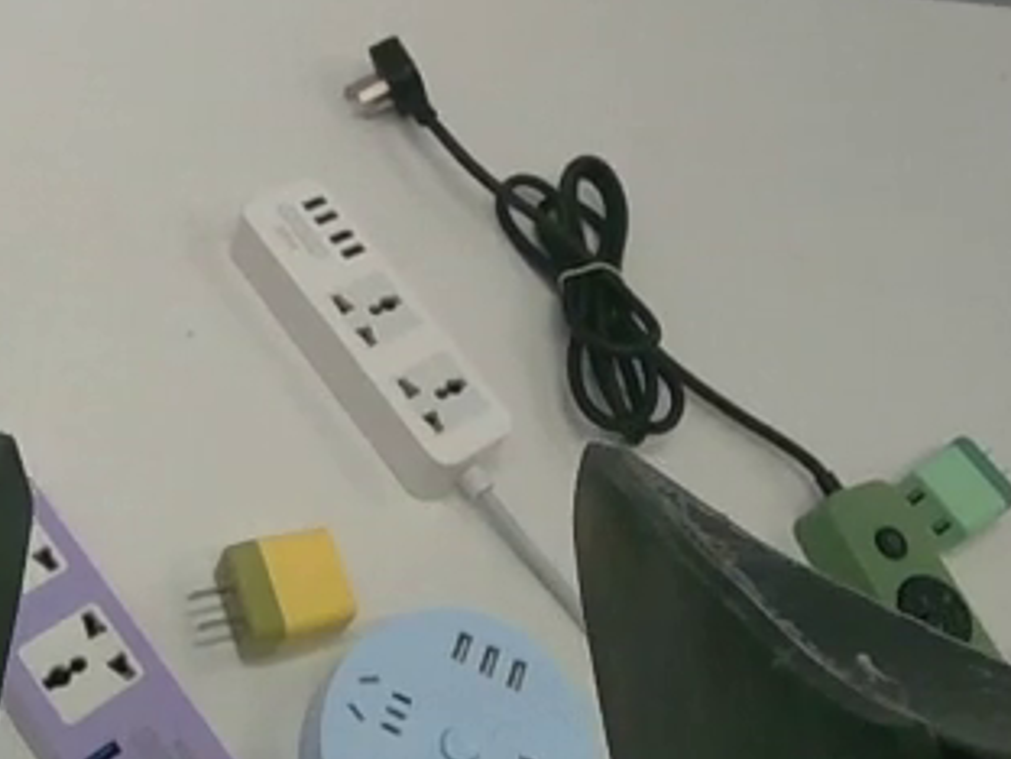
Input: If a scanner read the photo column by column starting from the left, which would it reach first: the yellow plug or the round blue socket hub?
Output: the yellow plug
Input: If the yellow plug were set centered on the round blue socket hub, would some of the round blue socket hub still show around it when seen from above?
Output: yes
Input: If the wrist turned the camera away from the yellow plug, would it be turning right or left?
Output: right
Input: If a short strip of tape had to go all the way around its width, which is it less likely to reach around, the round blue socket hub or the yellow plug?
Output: the round blue socket hub
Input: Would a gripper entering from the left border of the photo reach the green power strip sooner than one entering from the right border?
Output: no
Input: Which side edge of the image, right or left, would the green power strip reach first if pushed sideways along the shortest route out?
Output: right
